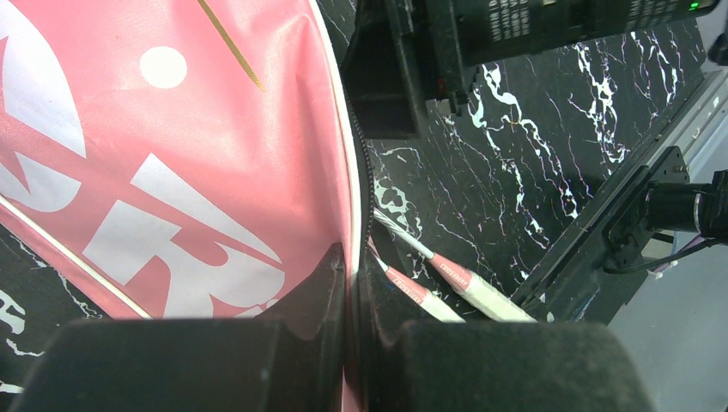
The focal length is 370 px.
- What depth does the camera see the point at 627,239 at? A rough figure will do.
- Depth: 19 inches.
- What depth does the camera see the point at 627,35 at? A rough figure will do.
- Depth: 18 inches.
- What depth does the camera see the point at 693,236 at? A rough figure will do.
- Depth: 19 inches.
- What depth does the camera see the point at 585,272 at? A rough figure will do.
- Depth: 18 inches.
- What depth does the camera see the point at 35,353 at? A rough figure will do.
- Depth: 9 inches.
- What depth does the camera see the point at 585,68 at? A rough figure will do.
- Depth: 17 inches.
